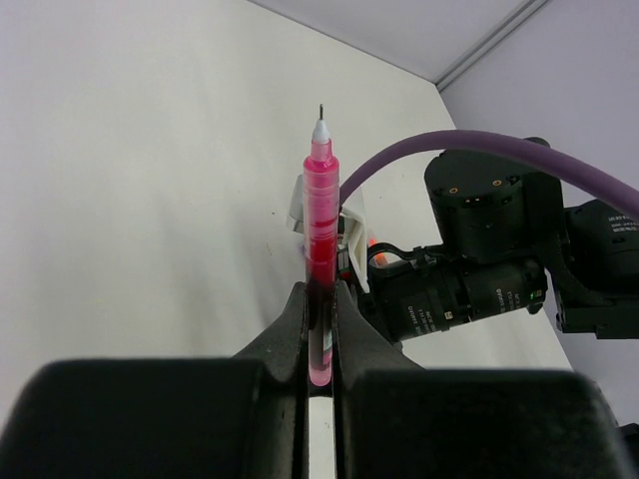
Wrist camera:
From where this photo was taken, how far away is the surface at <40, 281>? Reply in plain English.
26.0 centimetres or so.
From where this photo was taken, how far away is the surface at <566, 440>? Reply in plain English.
About 3.1 centimetres from the camera.
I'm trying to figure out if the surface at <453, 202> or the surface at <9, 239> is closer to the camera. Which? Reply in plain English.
The surface at <453, 202> is the nearer one.
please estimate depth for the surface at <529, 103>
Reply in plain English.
Close to 81.2 centimetres.
